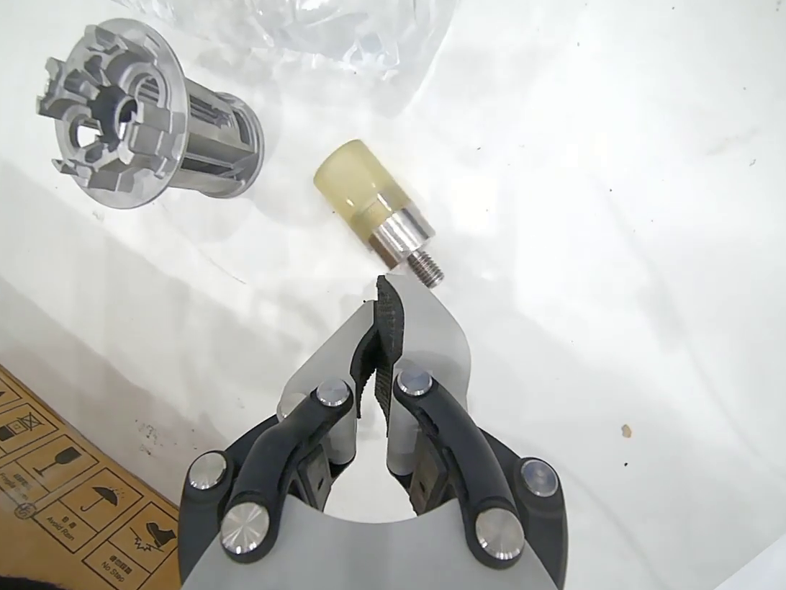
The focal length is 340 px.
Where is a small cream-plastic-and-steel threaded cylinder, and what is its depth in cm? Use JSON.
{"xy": [352, 179], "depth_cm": 12.8}
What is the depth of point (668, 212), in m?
0.113
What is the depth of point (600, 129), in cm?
11.4
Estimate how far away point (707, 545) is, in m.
0.126
